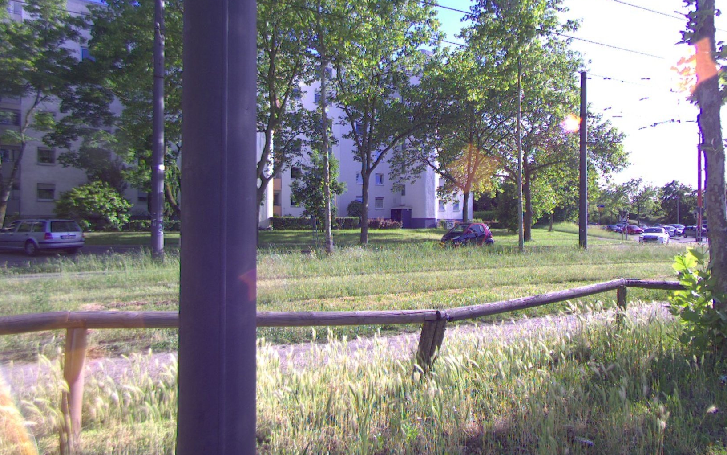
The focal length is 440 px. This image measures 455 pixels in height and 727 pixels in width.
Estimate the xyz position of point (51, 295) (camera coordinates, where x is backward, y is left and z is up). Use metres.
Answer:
(-7.87, 5.30, -1.11)

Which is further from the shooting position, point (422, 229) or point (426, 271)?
point (422, 229)

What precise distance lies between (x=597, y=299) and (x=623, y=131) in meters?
28.8

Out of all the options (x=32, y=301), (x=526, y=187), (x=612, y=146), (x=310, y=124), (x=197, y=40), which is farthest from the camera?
(x=526, y=187)

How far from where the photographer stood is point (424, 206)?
5137 cm

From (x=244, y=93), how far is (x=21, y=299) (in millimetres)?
7368

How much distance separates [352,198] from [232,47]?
47027 mm

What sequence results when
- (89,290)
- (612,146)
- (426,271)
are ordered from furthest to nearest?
(612,146), (426,271), (89,290)

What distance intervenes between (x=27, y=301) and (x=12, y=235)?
15031 mm

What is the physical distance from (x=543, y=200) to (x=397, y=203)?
64.5 feet

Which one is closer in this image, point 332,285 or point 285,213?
point 332,285

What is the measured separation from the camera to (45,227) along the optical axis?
59.8 ft

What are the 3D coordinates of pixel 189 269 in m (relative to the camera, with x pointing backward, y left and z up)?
(-10.60, 4.07, -0.95)

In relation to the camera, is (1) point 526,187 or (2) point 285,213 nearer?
(1) point 526,187

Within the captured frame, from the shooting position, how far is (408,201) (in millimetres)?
52611

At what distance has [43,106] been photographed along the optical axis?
36271 mm

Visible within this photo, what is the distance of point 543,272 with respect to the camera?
1063 centimetres

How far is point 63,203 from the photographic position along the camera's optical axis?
108 feet

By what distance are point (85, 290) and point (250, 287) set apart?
122 inches

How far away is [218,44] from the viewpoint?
6.09ft

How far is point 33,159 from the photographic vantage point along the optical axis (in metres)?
36.1

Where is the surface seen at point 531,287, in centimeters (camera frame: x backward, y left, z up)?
(-842, -331, -113)

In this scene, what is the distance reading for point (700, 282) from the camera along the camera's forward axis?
417 centimetres
